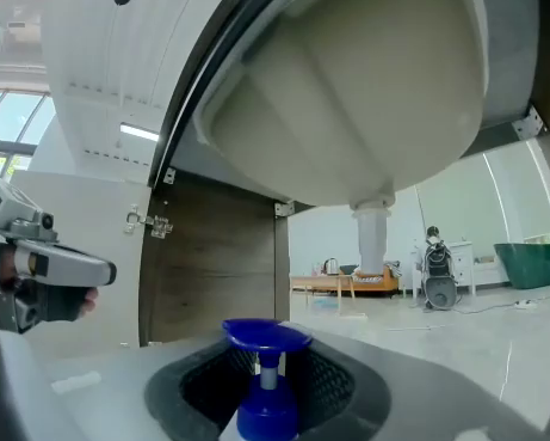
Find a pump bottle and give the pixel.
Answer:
(264, 416)

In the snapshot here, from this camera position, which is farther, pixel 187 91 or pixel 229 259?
pixel 229 259

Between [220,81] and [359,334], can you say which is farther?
[359,334]

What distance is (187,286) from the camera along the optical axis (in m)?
0.390

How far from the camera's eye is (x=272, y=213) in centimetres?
64.2

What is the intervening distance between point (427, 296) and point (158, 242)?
2539 millimetres

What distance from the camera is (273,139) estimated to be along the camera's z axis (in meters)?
0.240

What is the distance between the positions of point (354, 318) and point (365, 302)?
1.027m

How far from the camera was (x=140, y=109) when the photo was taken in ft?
7.193

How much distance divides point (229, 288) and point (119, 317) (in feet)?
0.900

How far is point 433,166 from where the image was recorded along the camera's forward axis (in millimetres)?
214

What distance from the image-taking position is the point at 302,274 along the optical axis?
4860 mm

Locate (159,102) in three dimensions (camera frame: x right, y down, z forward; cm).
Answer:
(-174.8, -185.8, 227.1)

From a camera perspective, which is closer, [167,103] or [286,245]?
[286,245]

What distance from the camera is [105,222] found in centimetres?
29.0

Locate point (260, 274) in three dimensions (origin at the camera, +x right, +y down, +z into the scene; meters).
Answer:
(-0.045, 0.167, 0.543)

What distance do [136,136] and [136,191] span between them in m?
3.836

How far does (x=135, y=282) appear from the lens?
29.5cm
